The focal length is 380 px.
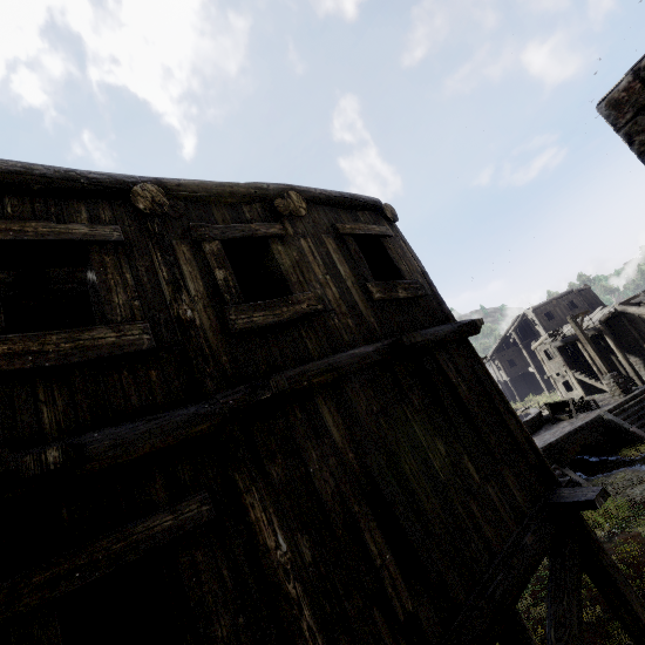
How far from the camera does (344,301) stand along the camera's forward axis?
205 inches

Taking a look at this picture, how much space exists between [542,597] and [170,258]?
12.7 metres

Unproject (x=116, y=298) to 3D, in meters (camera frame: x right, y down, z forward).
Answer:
(-1.92, -0.24, 3.45)

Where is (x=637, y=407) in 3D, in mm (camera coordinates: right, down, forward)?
(15245, 4040, 18866)

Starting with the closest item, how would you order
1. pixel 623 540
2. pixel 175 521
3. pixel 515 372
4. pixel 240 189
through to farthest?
pixel 175 521 → pixel 240 189 → pixel 623 540 → pixel 515 372

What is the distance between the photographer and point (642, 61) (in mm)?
3217

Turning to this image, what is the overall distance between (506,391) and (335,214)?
48.5 meters

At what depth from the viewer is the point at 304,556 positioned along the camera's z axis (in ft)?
10.7

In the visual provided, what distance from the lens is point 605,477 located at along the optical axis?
15.8m

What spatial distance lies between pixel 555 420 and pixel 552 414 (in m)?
2.30

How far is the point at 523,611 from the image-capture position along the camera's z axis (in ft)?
33.9

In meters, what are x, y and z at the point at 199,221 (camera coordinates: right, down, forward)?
(-1.51, -1.26, 4.52)

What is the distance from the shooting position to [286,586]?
3.05m

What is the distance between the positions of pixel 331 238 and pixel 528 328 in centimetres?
4543

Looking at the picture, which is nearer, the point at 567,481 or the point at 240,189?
the point at 240,189

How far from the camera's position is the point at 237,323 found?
4.00 metres

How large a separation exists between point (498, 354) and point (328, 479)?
46149 millimetres

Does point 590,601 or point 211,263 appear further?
point 590,601

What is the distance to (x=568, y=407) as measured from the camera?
22357mm

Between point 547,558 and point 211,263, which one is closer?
point 211,263

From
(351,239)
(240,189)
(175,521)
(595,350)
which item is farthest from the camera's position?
(595,350)

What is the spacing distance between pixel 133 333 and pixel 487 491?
460 cm

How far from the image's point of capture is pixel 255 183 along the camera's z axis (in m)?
5.35
